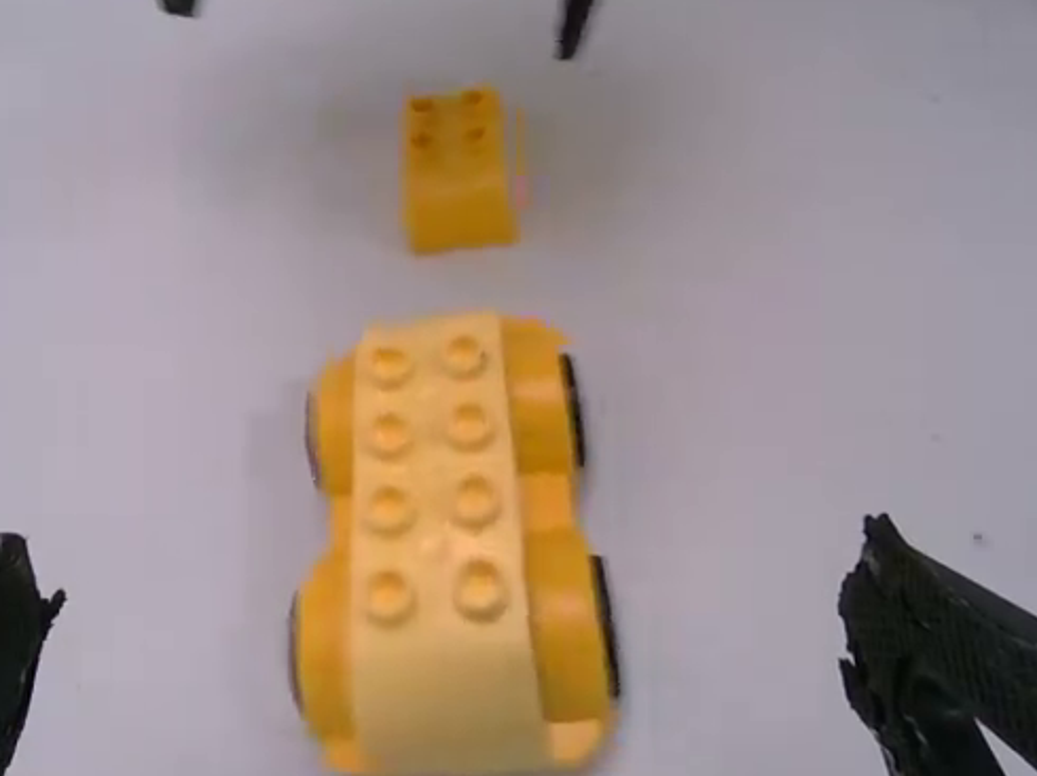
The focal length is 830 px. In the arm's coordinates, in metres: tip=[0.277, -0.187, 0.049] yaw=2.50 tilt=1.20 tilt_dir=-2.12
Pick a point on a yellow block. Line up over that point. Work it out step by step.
Yellow block: pixel (460, 170)
Where the gripper would land: (518, 718)
Error right in the image ≈ -0.008 m
Error up in the image ≈ 0.145 m
Image right, in the arm's axes = (cos(yaw), sin(yaw)) = (cos(2.50), sin(2.50)) = (-0.801, 0.598)
Image up, in the arm's axes = (-sin(yaw), cos(yaw)) = (-0.598, -0.801)
Move = error right · image right + error up · image up = -0.008 · (-0.801, 0.598) + 0.145 · (-0.598, -0.801) = (-0.080, -0.121) m
Goal = tip + move = (0.277, -0.187) + (-0.080, -0.121) = (0.197, -0.308) m
Distance to move = √((-0.080)² + (-0.121)²) = 0.145 m
Already lined up (within 0.02 m)? 0.145 ≥ 0.02, so no
